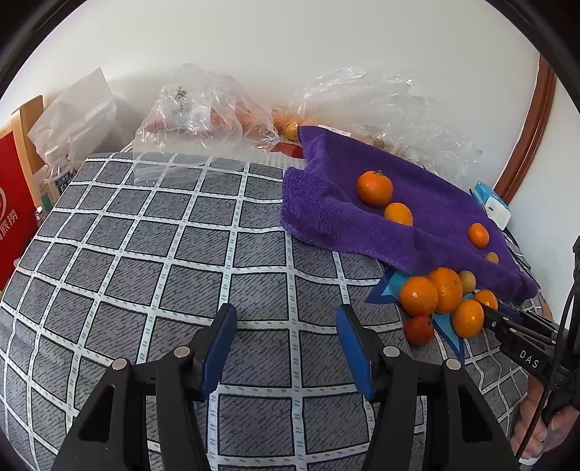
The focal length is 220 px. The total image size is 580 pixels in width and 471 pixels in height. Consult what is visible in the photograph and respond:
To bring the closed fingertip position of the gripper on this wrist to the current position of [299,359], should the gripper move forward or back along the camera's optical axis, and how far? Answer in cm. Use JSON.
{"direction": "back", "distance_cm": 1.8}

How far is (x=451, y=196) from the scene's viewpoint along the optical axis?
1.044 ft

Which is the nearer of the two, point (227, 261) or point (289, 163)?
point (227, 261)

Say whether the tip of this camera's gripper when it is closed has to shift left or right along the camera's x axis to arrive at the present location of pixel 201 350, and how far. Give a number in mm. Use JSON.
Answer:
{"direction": "left", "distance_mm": 32}

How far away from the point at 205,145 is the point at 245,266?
0.164m

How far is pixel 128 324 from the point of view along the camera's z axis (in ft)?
0.330

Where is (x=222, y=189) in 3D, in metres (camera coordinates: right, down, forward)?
(-0.060, -0.058, 0.198)

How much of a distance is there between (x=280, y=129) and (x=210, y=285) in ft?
1.033

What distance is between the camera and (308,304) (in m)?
0.139

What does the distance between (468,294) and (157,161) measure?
1.219 feet

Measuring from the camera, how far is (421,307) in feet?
0.448

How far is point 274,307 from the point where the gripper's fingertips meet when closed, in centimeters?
0.7

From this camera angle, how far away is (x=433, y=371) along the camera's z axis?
62mm

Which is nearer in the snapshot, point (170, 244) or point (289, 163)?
point (170, 244)

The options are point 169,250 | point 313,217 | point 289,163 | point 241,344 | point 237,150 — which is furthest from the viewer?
point 289,163

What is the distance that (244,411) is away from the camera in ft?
0.290

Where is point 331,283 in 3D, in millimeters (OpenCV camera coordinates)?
(32, 23, 157)

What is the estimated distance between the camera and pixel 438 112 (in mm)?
352

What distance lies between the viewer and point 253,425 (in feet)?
0.274

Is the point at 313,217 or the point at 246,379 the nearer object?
the point at 246,379

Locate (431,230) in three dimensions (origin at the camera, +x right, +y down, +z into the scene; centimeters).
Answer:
(18.0, -2.6, 23.5)

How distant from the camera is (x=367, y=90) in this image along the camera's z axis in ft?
1.013

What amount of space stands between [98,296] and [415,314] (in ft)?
0.722

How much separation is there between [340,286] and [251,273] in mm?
64

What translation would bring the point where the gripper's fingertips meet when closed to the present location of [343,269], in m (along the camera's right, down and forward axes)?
(0.044, -0.021, 0.037)

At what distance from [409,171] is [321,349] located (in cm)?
32.5

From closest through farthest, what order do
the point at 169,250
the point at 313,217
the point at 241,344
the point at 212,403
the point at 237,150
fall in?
the point at 212,403 → the point at 241,344 → the point at 169,250 → the point at 313,217 → the point at 237,150
